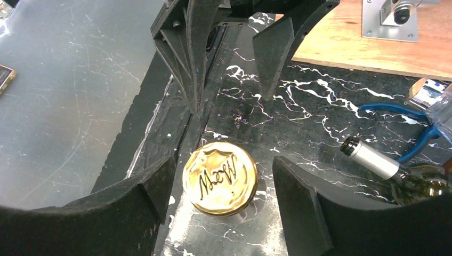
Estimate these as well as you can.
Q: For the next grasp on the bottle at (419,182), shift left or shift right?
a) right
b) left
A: a) right
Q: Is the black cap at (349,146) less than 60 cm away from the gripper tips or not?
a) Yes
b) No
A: a) Yes
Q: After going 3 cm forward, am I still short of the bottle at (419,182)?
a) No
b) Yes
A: b) Yes
